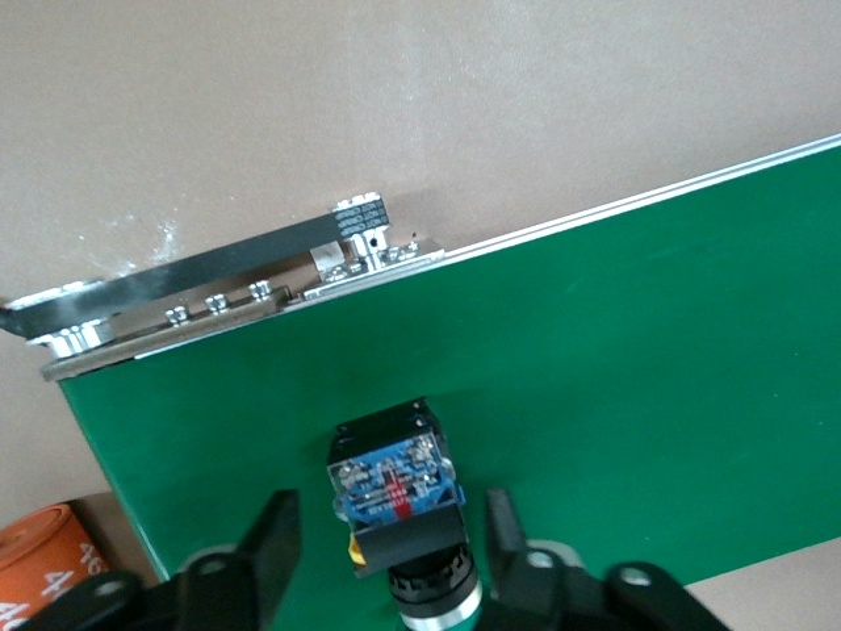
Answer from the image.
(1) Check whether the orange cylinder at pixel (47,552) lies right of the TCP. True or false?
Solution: false
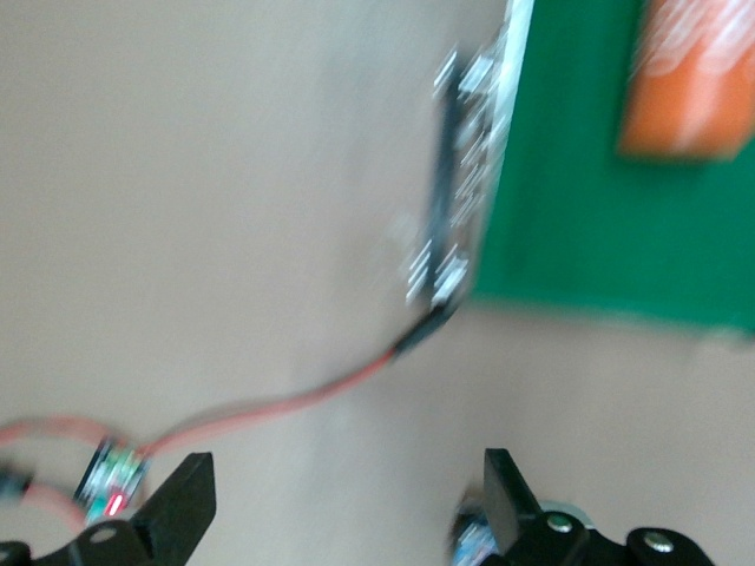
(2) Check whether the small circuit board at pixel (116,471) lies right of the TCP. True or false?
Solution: false
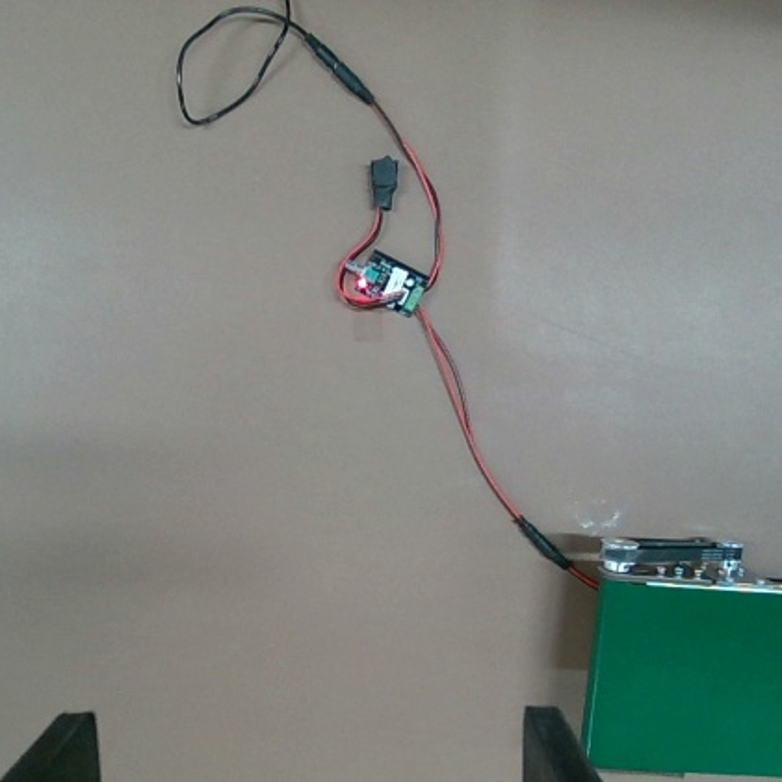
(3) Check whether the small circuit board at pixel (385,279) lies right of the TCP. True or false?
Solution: true
